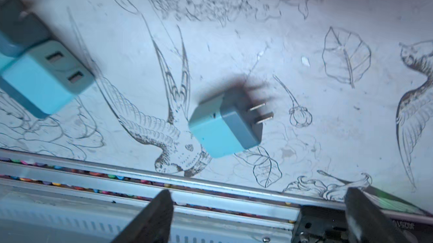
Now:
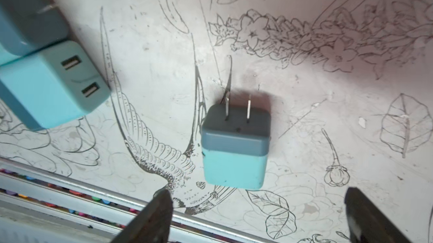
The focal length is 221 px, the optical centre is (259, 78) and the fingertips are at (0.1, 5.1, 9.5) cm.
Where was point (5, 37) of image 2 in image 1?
out of view
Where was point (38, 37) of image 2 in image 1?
[23, 39]
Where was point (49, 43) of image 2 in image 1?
[33, 43]
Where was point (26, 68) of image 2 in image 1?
[20, 66]
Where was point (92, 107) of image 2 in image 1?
[79, 90]
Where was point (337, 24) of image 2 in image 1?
out of view
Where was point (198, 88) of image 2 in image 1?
[160, 60]
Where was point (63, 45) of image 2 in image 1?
[45, 44]
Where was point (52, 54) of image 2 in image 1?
[37, 51]
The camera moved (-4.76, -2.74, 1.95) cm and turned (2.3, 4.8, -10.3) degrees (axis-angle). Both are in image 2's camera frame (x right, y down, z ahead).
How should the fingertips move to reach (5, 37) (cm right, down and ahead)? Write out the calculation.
Match in image 1: out of view, so can't triangulate
Depth by eye: about 11.2 cm
Right of the camera: about -12.9 cm
Down from the camera: about -1.9 cm
Offset = (right, down, depth) - fingertips = (-12.9, -1.9, 11.2) - (0.1, 5.1, 9.5) = (-13.0, -7.0, 1.7) cm
If I closed now, would that point be between the fingertips? no
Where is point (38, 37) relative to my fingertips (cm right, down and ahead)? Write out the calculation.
Match in image 1: (23, 39)
Lens distortion: small
Corrected for the turn = (23, 39) rotated by (-2.3, -4.8, 10.3) degrees = (-6, -2)
Shift in x = -6 - 38 = -44 px
Pixels from centre = -6 - 259 = -265 px
Depth = (focal length * move right - pixels from centre * move ahead) / shift = (221 * (-4.76) - (-265) * 1.95) / (-44) = (-1051.96 - (-516.75)) / (-44) = -535.21 / (-44) = 12.2 cm
Right of the camera: about -12.3 cm
Down from the camera: about -2.1 cm
Offset = (right, down, depth) - fingertips = (-12.3, -2.1, 12.2) - (0.1, 5.1, 9.5) = (-12.4, -7.2, 2.7) cm
If I closed now, would that point be between the fingertips? no
